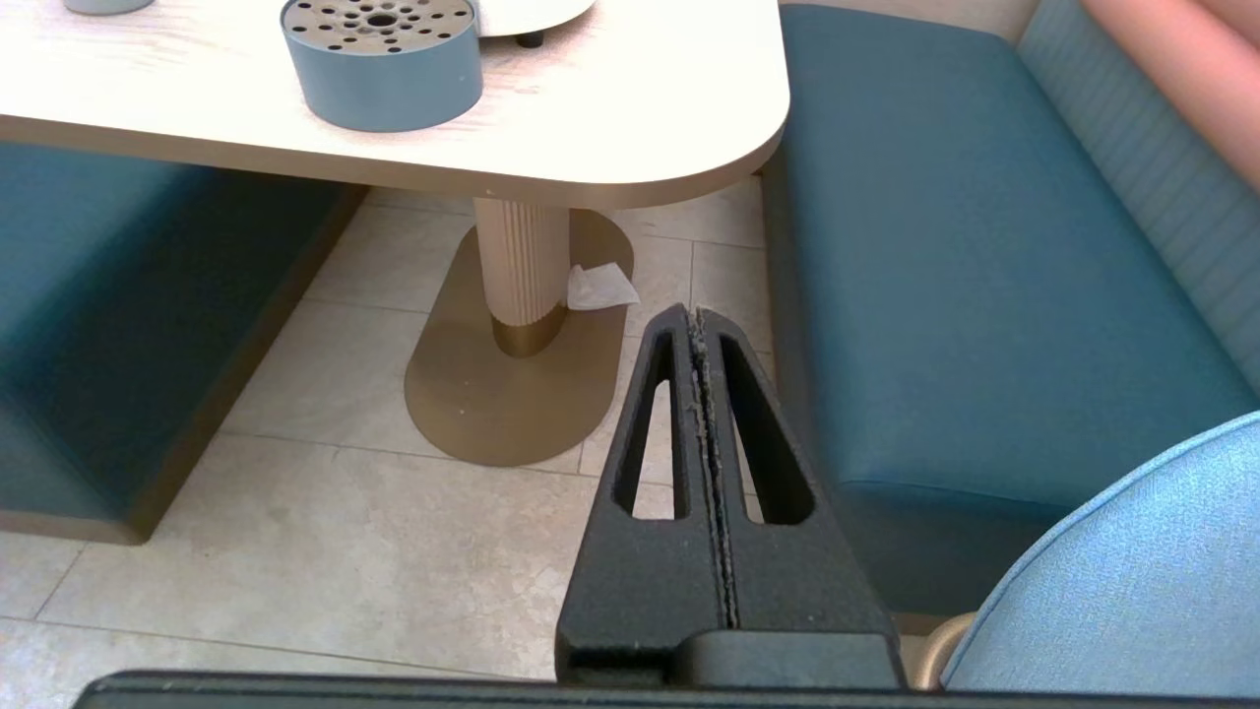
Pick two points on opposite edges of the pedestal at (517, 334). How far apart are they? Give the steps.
Physical span ≈ 37.8 cm
Edge pixels: (428, 320), (619, 351)
Apparent span = √((619 - 428)² + (351 - 320)²) = 193 px
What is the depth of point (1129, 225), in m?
0.882
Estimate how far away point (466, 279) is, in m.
1.310
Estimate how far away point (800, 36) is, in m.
1.216
